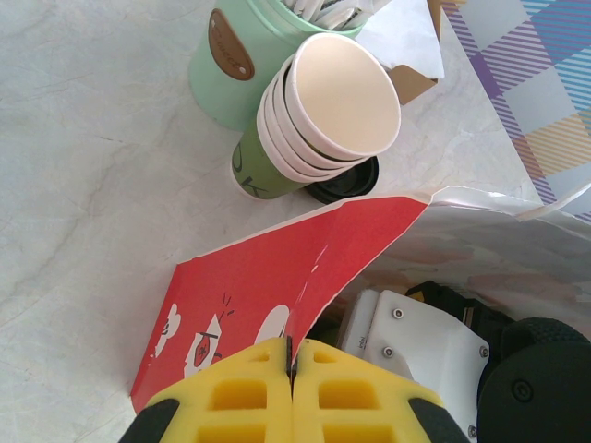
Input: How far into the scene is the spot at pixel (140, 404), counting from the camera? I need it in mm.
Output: 240 millimetres.
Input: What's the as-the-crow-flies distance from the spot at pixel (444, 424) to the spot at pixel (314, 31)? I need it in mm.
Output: 243 millimetres.
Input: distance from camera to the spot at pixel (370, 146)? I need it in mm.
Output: 249 millimetres.
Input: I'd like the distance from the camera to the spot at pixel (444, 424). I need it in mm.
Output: 56 millimetres.
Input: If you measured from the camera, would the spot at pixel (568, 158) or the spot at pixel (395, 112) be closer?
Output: The spot at pixel (395, 112).
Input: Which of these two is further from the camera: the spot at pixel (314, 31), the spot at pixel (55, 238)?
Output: The spot at pixel (55, 238).
